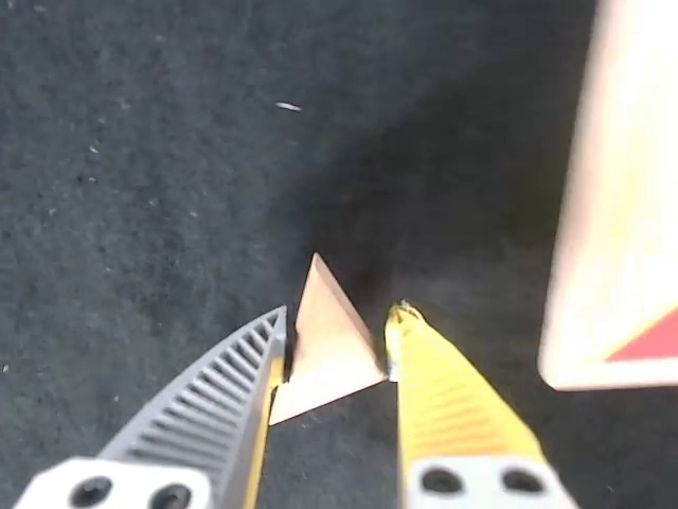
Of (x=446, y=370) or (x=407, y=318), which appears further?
(x=407, y=318)

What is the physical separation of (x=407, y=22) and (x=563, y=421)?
0.133 meters

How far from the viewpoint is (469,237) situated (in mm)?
129

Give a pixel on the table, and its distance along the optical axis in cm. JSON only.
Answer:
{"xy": [138, 160], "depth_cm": 12.0}

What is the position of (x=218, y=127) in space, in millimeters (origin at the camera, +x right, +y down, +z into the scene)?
(-26, -29, 116)

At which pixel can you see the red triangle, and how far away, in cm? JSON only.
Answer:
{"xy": [655, 346], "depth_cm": 14.2}

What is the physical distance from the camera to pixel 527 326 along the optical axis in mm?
142

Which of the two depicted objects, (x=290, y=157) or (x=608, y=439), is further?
(x=608, y=439)

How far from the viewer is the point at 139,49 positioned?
0.357ft

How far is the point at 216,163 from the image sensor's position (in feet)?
0.395

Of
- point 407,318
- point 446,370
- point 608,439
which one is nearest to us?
point 446,370

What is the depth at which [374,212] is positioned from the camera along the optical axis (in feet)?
0.414

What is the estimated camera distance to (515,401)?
0.155m

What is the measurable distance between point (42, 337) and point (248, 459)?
3.60 inches

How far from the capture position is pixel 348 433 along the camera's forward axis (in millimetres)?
161

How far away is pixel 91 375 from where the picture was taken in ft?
0.490

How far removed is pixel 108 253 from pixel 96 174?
0.022 metres

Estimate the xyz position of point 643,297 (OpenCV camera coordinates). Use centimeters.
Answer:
(8.8, 1.4, 13.5)

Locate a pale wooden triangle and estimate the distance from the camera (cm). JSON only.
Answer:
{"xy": [332, 356], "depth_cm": 11.7}

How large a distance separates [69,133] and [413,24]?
0.278ft
